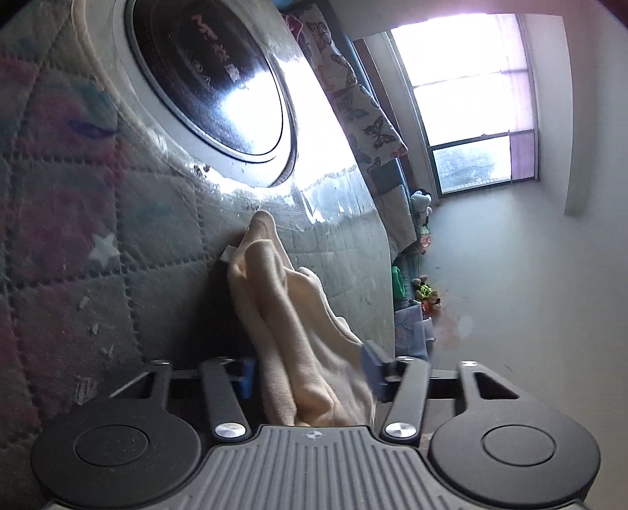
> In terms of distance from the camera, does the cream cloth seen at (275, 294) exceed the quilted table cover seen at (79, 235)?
yep
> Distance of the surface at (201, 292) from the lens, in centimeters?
about 16 cm
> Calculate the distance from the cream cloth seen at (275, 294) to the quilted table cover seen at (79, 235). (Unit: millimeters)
about 103 mm
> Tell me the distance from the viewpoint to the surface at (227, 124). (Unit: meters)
about 0.21 m
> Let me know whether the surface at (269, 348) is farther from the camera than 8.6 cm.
yep
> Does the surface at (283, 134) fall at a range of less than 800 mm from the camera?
yep
